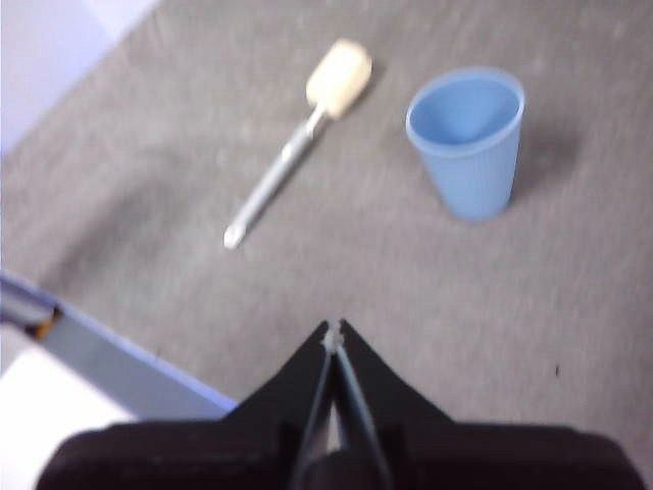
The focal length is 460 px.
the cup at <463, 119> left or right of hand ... right
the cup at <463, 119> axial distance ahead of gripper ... 270 mm
